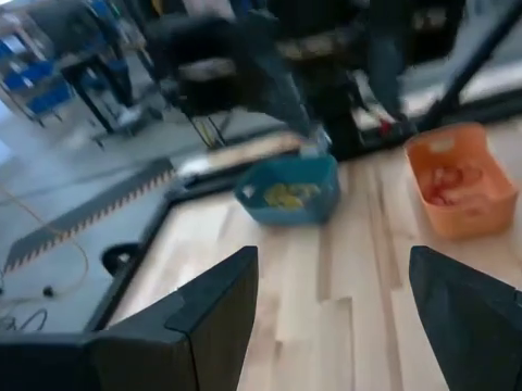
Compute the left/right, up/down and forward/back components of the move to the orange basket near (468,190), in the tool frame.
205 millimeters to the right, then 92 millimeters down, then 341 millimeters forward
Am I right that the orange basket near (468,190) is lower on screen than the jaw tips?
No
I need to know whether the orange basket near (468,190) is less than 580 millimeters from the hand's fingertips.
Yes
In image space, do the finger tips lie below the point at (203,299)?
No
